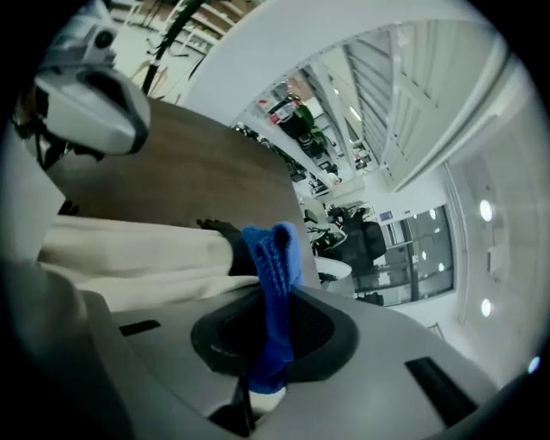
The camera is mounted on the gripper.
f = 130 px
> Tell me the distance between point (302, 105) and point (302, 157). (Unit: meters)
0.47
> Report the point-to-point distance between point (186, 204) and point (333, 248). (Unit: meters)
1.13
> Say the depth of point (302, 105). (Unit: meters)
0.74
> From the camera's point of view, is point (186, 204) or point (302, 157) farther away?
point (302, 157)
> Quick one: depth of point (333, 248) (meters)?
1.08
> Measure how much further back point (383, 274) is relative to point (168, 220). (Unit: meters)
3.90
